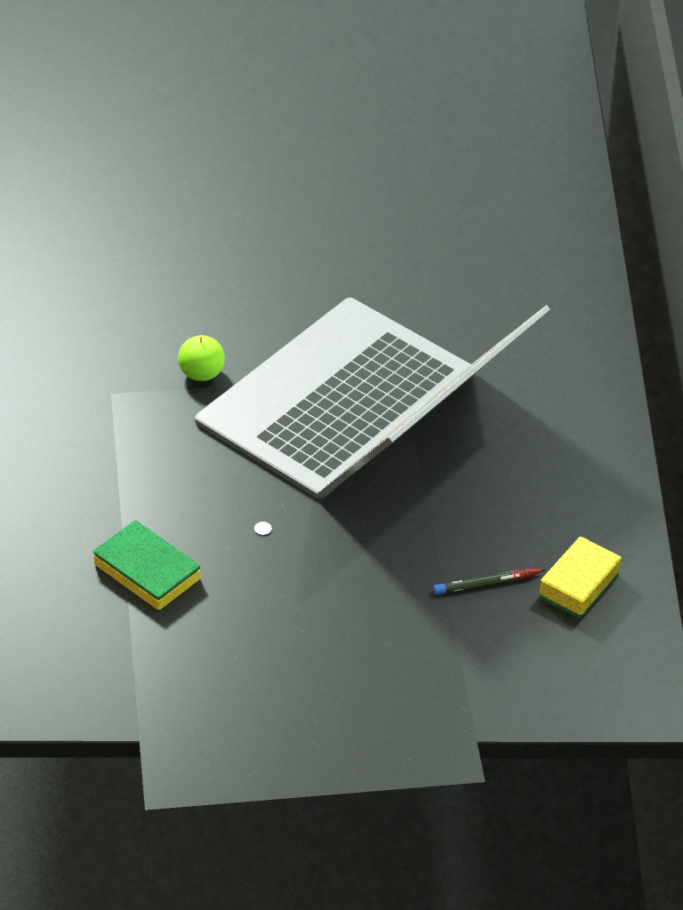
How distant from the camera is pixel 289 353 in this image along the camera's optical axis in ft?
10.419

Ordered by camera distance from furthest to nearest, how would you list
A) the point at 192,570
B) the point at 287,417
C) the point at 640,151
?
the point at 640,151
the point at 287,417
the point at 192,570

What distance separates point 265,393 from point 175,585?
1.179 feet

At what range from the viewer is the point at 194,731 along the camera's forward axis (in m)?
2.738

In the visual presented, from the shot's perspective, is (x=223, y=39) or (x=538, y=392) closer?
(x=538, y=392)

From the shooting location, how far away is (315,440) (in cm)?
306.0

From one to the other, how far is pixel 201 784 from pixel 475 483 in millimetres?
574

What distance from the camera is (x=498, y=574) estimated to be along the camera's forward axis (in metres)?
2.906

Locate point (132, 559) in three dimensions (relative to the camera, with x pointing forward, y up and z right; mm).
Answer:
(2890, -124, -248)

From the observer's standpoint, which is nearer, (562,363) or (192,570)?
(192,570)

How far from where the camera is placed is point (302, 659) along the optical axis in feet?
9.245

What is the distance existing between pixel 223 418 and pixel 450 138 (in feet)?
2.243

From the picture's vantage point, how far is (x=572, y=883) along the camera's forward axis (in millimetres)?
3610

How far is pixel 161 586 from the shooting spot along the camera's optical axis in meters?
2.861

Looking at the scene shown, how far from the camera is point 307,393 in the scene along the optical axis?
3.122 meters

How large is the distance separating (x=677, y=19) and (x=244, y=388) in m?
2.413

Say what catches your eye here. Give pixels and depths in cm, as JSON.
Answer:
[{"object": "laptop", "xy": [339, 395], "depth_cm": 311.9}, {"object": "sponge", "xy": [147, 564], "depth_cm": 288.5}]

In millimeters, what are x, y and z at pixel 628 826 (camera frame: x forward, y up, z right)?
(3687, -563, 434)
